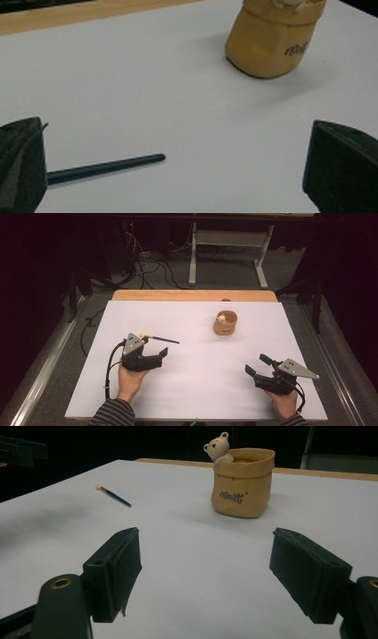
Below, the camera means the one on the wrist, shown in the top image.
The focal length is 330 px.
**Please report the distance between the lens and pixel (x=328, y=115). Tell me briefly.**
It's about 324 mm away.

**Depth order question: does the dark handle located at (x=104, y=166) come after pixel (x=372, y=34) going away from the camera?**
no

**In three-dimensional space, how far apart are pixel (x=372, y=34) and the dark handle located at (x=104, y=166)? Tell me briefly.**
About 431 mm, straight-line.

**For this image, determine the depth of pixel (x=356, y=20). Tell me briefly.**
That's 522 mm.

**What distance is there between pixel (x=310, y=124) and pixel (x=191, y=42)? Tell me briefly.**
Looks like 162 mm.

